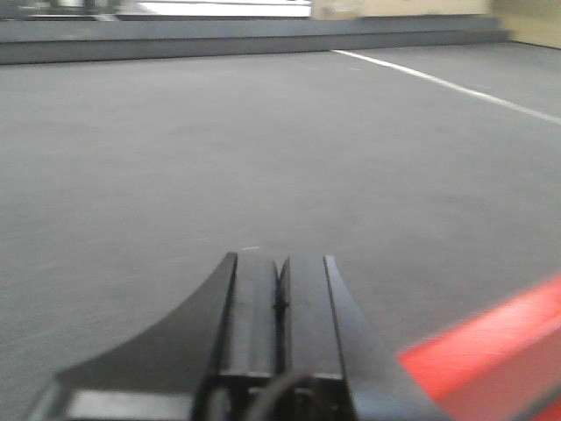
**how far is pixel (334, 33) from the belt located at (264, 132) in real life
I need it in centimetres. Reply in plain English.**
The distance is about 75.0 cm.

**Please tell me the depth of the belt located at (264, 132) as seen from the camera. I need it in centimetres. Reply in plain English.**
61.4 cm, roughly.

**what's the real distance pixel (179, 301) to pixel (516, 254)
I need it in centimetres. Reply in plain English.**
27.7 cm or so.

